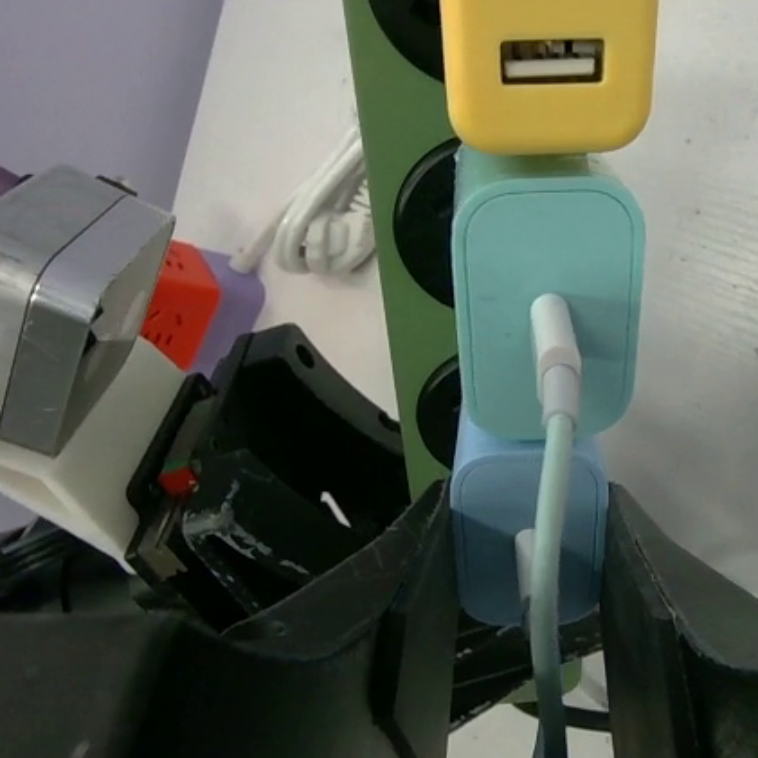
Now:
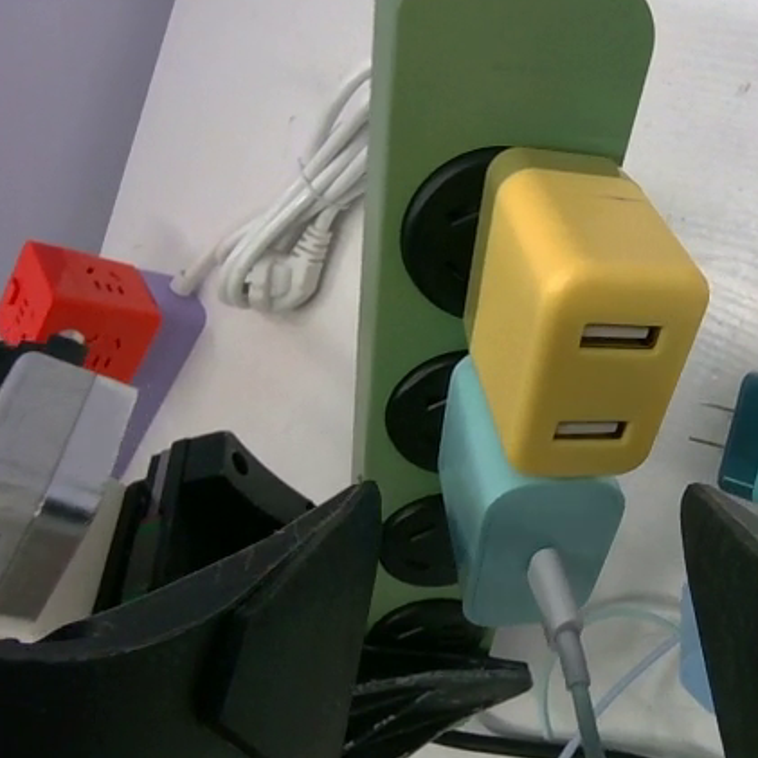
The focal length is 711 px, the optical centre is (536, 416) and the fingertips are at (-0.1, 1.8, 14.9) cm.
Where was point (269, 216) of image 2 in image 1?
[320, 175]
